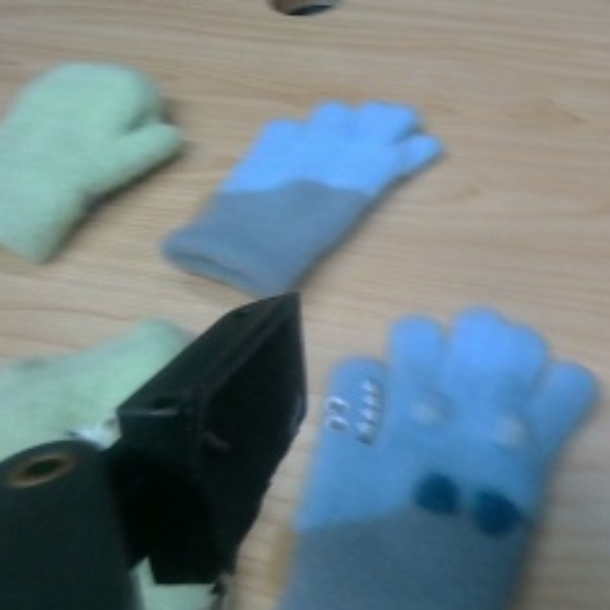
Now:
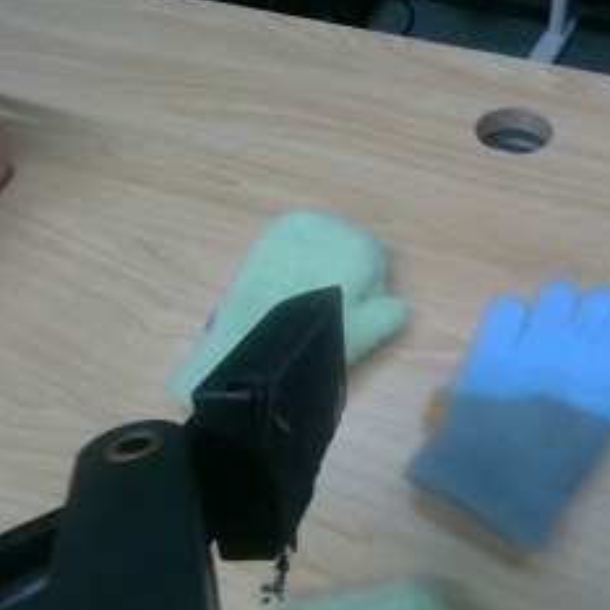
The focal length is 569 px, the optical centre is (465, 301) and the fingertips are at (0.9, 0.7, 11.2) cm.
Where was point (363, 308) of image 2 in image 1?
[130, 136]
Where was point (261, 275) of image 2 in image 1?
[29, 119]
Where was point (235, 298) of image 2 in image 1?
out of view
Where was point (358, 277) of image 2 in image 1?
[125, 108]
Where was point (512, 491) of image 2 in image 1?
[259, 247]
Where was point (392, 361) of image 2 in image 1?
[165, 182]
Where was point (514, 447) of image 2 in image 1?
[269, 219]
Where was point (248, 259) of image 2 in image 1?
[13, 108]
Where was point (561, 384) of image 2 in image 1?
[323, 171]
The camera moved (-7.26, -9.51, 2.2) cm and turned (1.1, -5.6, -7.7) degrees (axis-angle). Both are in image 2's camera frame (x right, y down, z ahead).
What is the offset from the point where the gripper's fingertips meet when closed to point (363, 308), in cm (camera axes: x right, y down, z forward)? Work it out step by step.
Match in image 1: (130, 136)
Lens distortion: small
Corrected for the turn = (130, 136) rotated by (-1.1, 5.6, 7.7) degrees = (225, 118)
Parallax in y = 118 - 308 = -190 px
Pixels from centre = 118 - 301 = -183 px
Depth = (focal length * move down - pixels from centre * move ahead) / parallax = (569 * (-9.51) - (-183) * 2.2) / (-190) = (-5411.19 - (-402.6)) / (-190) = -5008.59 / (-190) = 26.4 cm
Right of the camera = (x - centre x) * depth / focal length = (363 - 465) * 26.4 / 569 = -4.7 cm
Down from the camera = (y - centre y) * depth / focal length = (308 - 301) * 26.4 / 569 = 0.3 cm
Offset = (right, down, depth) - fingertips = (-4.7, 0.3, 26.4) - (0.9, 0.7, 11.2) = (-5.6, -0.4, 15.2) cm
Between the fingers? no
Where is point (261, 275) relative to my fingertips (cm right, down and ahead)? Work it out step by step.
Match in image 1: (29, 119)
Lens distortion: small
Corrected for the turn = (29, 119) rotated by (-1.1, 5.6, 7.7) degrees = (138, 93)
Parallax in y = 93 - 275 = -182 px
Pixels from centre = 93 - 301 = -208 px
Depth = (focal length * move down - pixels from centre * move ahead) / parallax = (569 * (-9.51) - (-208) * 2.2) / (-182) = (-5411.19 - (-457.6)) / (-182) = -4953.59 / (-182) = 27.2 cm
Right of the camera = (x - centre x) * depth / focal length = (261 - 465) * 27.2 / 569 = -9.8 cm
Down from the camera = (y - centre y) * depth / focal length = (275 - 301) * 27.2 / 569 = -1.2 cm
Offset = (right, down, depth) - fingertips = (-9.8, -1.2, 27.2) - (0.9, 0.7, 11.2) = (-10.7, -1.9, 16.0) cm
Between the fingers? no
